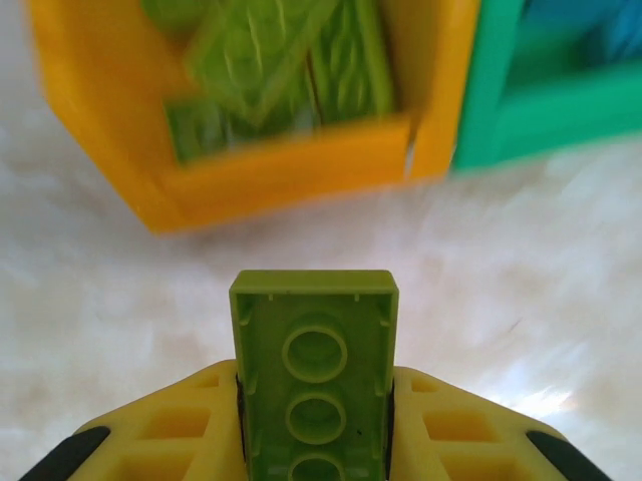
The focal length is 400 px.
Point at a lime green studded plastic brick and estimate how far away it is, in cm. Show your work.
Location: (315, 331)
Edge pixels: (239, 375), (391, 375)
Apparent size = 391 − 239 = 152 px
Physical size ≈ 3.1 cm
Depth = focal length × physical size ÷ apparent size = 400 × 3.1 ÷ 152 = 8.2 cm
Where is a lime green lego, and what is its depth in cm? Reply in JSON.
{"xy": [246, 55], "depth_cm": 14.6}
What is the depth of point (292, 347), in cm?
8.1
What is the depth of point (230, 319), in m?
0.187
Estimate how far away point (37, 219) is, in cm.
18.7
